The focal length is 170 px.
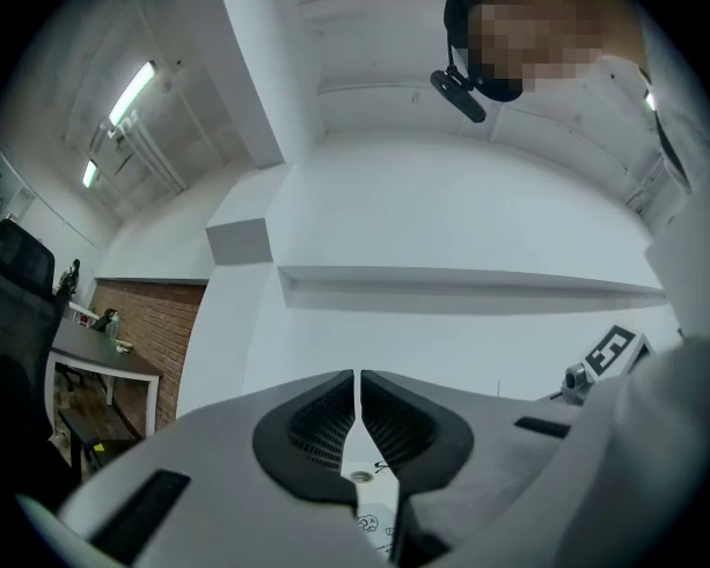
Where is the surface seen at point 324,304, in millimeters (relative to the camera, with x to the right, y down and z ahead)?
(-147, 102, 843)

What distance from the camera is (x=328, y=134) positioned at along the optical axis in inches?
59.64

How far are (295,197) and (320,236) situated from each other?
32.5cm

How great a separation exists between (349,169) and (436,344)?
119.8 centimetres

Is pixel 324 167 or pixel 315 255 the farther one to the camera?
pixel 324 167

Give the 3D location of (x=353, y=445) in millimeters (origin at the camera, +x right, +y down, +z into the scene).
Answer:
(-8, 652, 553)

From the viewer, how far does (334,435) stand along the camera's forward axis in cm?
8.0

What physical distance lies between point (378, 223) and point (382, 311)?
1.383 ft

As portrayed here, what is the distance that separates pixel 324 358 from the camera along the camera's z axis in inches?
28.85

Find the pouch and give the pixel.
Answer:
(375, 529)

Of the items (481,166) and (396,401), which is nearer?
(396,401)

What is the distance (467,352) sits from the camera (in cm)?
65.5

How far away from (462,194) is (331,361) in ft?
3.726

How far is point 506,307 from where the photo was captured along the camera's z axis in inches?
27.84

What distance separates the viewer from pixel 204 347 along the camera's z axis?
62.1 centimetres

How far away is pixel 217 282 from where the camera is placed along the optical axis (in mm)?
770

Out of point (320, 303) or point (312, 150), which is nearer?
point (320, 303)

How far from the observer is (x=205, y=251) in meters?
1.005
